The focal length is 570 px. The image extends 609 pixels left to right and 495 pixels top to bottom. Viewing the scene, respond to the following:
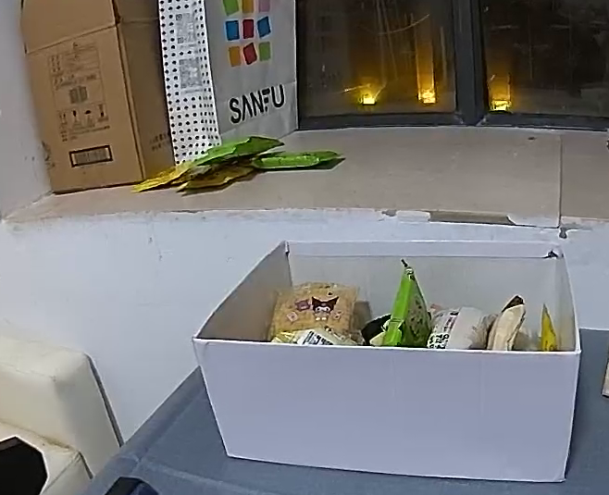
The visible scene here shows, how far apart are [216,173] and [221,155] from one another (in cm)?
4.0

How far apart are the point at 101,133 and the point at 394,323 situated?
0.693 metres

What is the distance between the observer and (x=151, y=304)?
0.830 metres

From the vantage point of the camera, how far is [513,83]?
3.366 feet

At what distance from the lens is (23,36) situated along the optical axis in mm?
910

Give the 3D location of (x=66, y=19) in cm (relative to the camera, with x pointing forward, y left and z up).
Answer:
(86.6, 41.7, 39.6)

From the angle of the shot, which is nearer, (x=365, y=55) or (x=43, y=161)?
(x=43, y=161)

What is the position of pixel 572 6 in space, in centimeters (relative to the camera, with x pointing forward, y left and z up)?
(91.6, -47.8, 47.1)

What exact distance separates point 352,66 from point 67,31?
0.580m

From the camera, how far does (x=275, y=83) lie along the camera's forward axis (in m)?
1.117

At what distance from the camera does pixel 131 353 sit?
897 mm

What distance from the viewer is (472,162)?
0.789 m

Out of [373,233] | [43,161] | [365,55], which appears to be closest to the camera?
[373,233]

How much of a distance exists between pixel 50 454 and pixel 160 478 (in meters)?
0.596

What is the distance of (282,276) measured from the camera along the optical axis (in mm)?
592

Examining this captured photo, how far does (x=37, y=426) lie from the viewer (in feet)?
3.112

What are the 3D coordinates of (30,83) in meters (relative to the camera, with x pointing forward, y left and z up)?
(0.941, 0.513, 0.312)

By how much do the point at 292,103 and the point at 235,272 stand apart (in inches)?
21.95

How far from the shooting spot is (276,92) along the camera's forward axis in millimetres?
1126

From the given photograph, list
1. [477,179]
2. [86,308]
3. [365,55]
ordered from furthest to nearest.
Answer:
[365,55]
[86,308]
[477,179]

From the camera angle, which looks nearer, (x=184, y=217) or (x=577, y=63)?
(x=184, y=217)

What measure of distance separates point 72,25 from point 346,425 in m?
0.814

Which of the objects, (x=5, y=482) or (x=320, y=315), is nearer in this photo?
(x=5, y=482)
